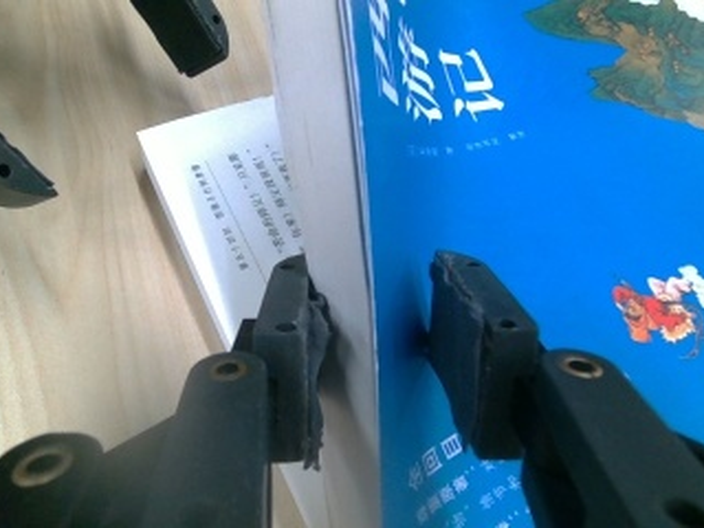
Find the distance between the white pages located at 317,166 and the camera. Measure in centimetres. Don't use digits. -> Nine centimetres.
I need the actual distance from pixel 207,137 to the white pages located at 317,166, not the on-screen one. Measure in centimetres. Don't use digits. -> Eight centimetres.
Can you measure pixel 683,258 to pixel 520,394 in centimetres? Don't use digits. -> Fourteen centimetres.
Of pixel 544,487 and pixel 683,258, which has the smaller depth? -> Pixel 544,487.
